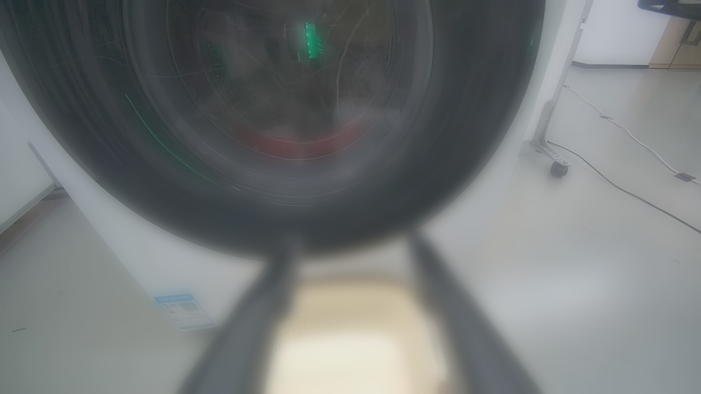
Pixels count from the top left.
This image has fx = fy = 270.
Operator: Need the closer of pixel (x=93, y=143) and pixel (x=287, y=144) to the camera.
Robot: pixel (x=93, y=143)
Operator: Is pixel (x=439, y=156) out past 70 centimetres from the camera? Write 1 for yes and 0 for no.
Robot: 0
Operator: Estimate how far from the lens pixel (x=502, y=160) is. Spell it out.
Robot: thirty-six centimetres
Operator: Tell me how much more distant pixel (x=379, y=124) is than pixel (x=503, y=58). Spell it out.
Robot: eight centimetres
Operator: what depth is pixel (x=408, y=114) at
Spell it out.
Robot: thirty-one centimetres
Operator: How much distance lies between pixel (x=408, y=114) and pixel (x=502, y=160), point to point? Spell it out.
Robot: fifteen centimetres
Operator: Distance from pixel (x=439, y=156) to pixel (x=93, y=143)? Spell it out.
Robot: thirty-six centimetres
